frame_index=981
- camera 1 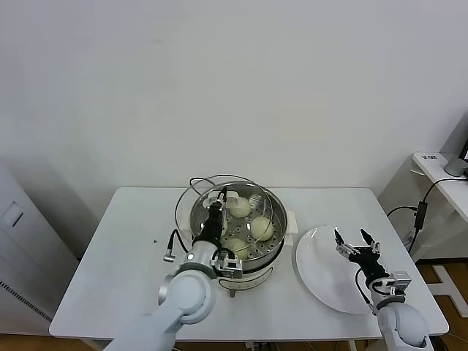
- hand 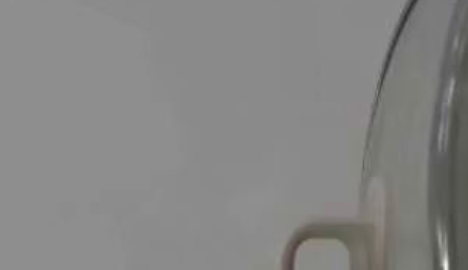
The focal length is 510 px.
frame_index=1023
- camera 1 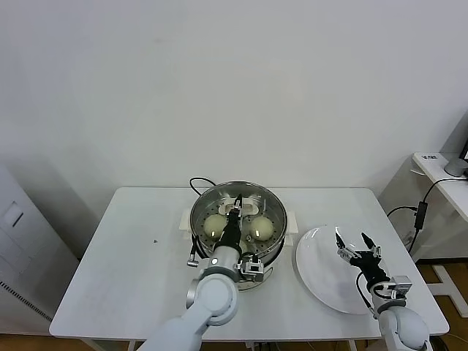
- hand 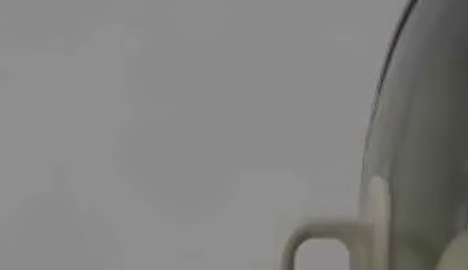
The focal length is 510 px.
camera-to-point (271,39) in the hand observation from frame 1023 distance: 52.8 cm
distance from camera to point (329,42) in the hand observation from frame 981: 53.4 cm
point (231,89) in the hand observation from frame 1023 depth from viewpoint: 51.6 cm
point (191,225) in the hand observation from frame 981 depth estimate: 49.3 cm
